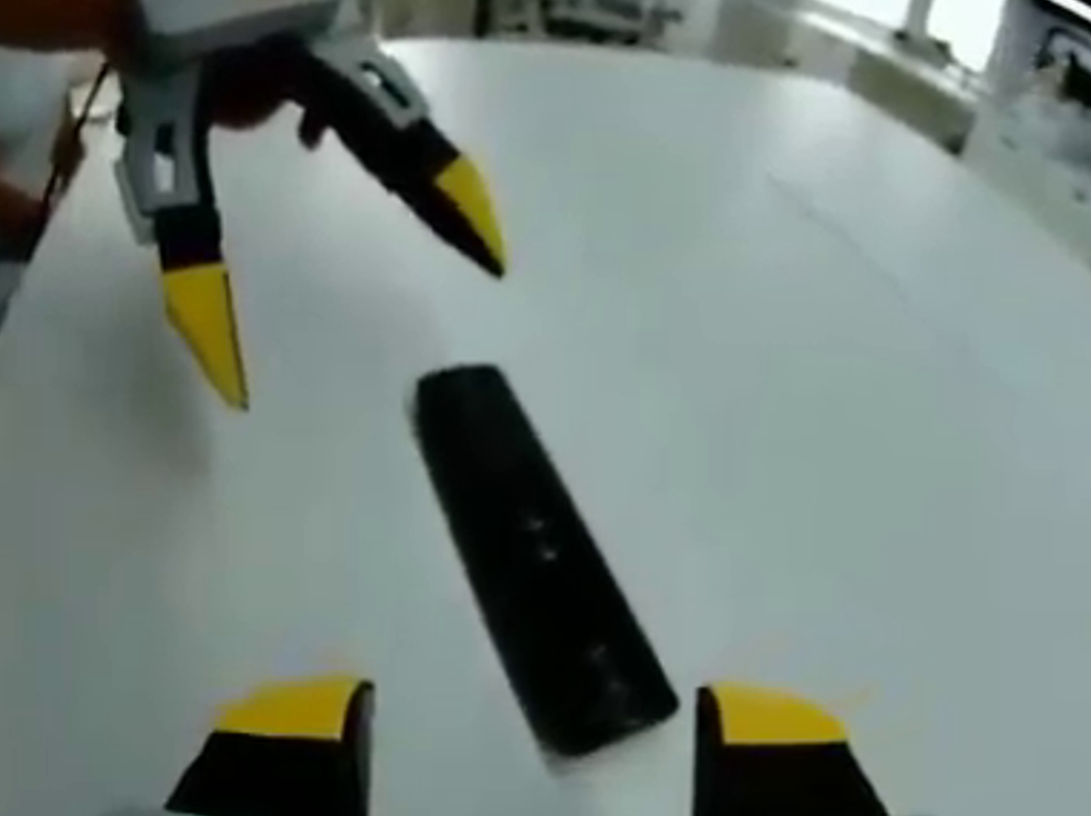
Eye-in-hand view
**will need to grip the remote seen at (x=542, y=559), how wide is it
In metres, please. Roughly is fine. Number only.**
0.04

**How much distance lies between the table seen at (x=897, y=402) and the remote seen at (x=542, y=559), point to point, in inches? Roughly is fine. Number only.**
9

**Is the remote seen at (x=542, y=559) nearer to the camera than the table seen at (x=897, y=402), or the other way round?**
remote

